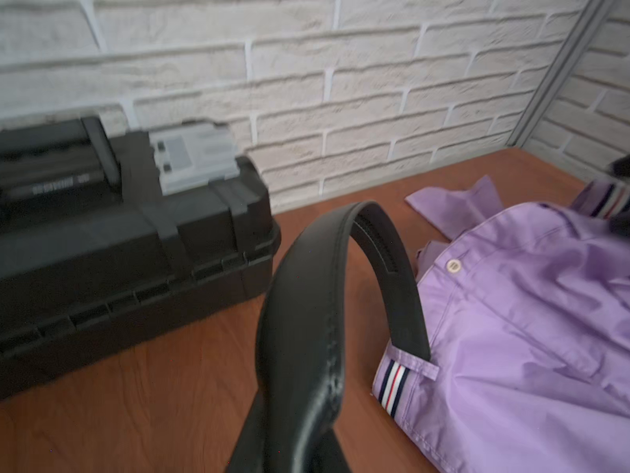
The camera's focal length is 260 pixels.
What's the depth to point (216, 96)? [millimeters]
385 millimeters

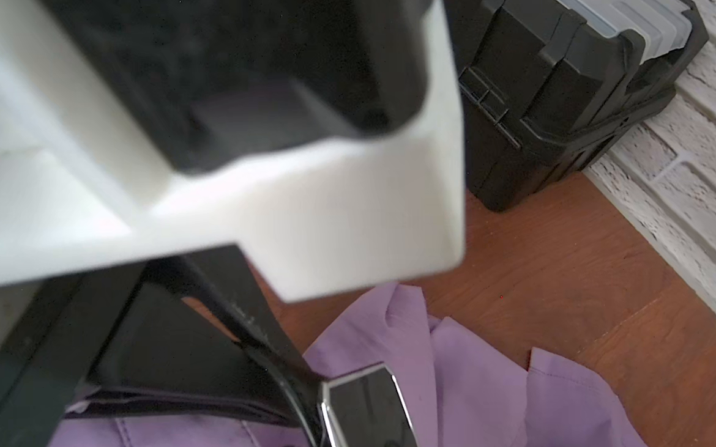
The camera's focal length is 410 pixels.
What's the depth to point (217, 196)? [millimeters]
44 millimeters

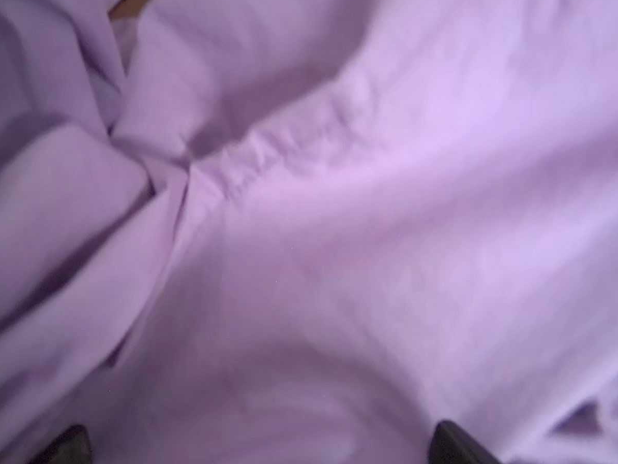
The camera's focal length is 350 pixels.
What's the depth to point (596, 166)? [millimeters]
107 millimeters

